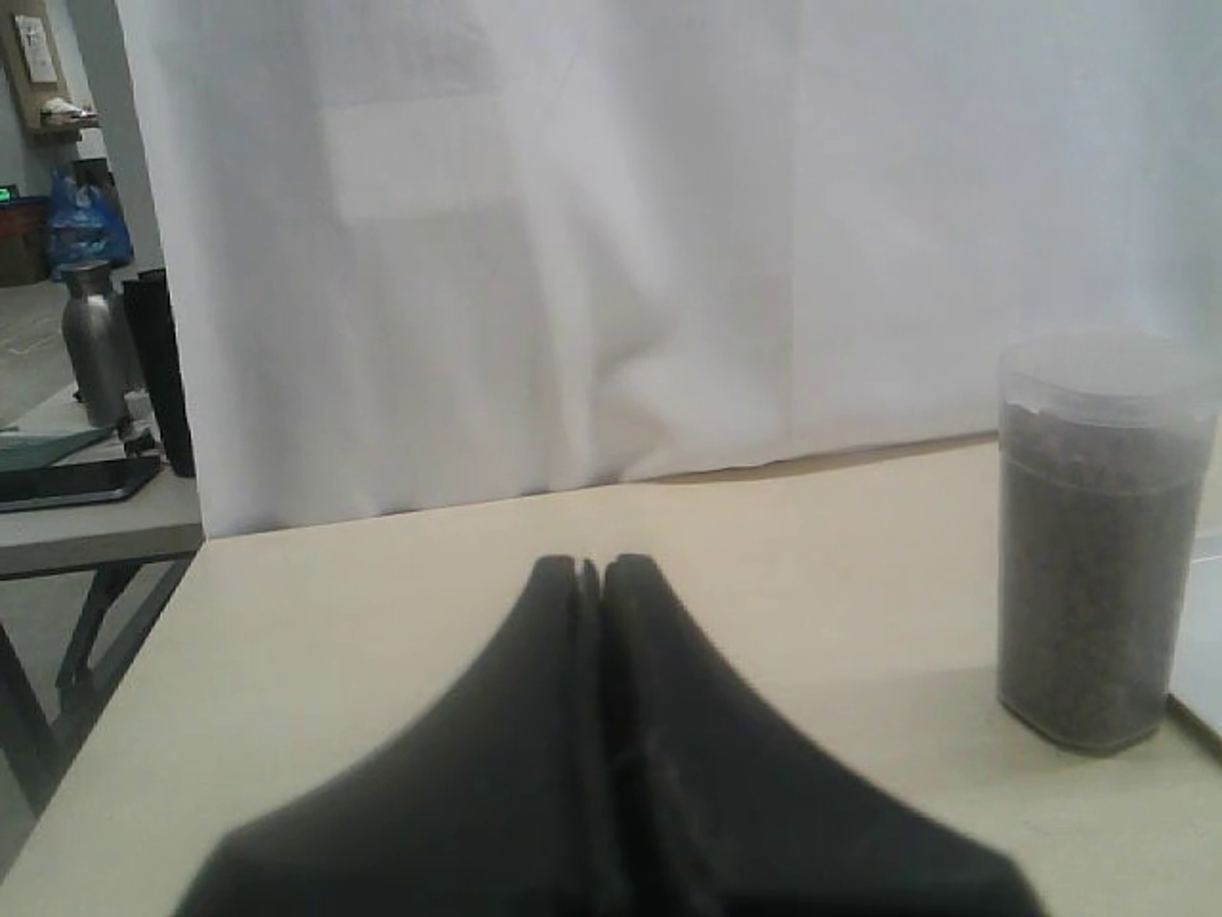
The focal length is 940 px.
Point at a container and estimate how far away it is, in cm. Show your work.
Location: (1098, 545)
Edge pixels: (1105, 753), (1108, 333)
Size in pixels = √((1108 − 1105)² + (753 − 333)²) = 420 px
True size ≈ 19.1 cm
Depth = focal length × true size ÷ size in pixels = 940 × 19.1 ÷ 420 = 42.7 cm
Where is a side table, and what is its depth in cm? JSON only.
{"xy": [88, 509], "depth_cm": 87.6}
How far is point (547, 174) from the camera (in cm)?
64.4
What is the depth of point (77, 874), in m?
0.43
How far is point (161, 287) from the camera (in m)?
0.82
